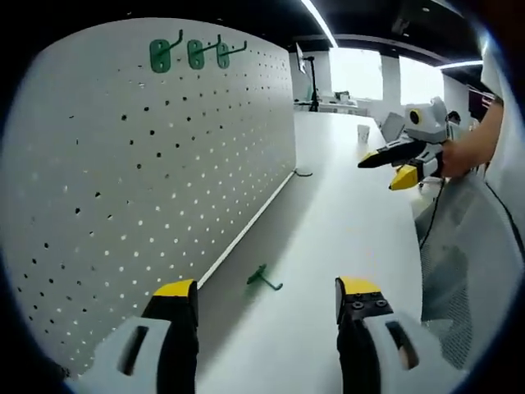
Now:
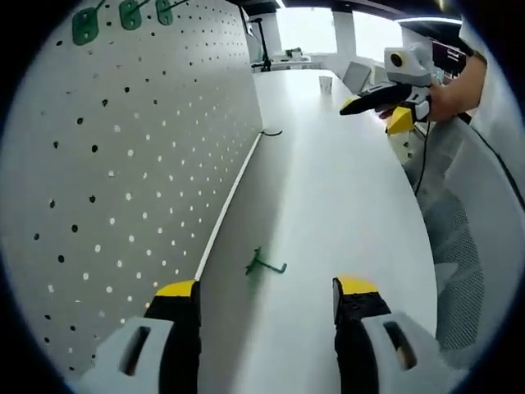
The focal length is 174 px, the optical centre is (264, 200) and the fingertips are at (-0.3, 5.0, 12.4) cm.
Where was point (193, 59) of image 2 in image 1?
[242, 99]
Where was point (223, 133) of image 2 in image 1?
[257, 166]
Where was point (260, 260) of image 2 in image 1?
[262, 276]
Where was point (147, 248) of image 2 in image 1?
[161, 251]
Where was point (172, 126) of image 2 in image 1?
[213, 156]
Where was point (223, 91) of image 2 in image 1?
[264, 130]
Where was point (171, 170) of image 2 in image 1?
[197, 195]
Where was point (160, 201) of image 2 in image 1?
[181, 218]
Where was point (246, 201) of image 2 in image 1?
[259, 235]
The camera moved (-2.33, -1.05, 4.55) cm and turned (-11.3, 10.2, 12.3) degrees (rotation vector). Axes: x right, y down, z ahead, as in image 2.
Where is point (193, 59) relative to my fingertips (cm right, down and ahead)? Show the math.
Match in image 1: (242, 99)
Lens distortion: too large to triangulate
Depth by eye: about 15.2 cm
Right of the camera: about -9.1 cm
Down from the camera: about -17.9 cm
Offset = (right, down, depth) - fingertips = (-9.1, -17.9, 15.2) - (-0.3, 5.0, 12.4) = (-8.8, -22.9, 2.8) cm
Would the fingertips close on that exact spot? no
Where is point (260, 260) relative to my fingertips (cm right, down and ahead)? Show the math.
Match in image 1: (262, 276)
Lens distortion: too large to triangulate
Depth by eye: about 22.4 cm
Right of the camera: about -0.5 cm
Down from the camera: about 8.1 cm
Offset = (right, down, depth) - fingertips = (-0.5, 8.1, 22.4) - (-0.3, 5.0, 12.4) = (-0.2, 3.1, 10.0) cm
Would the fingertips close on that exact spot? no
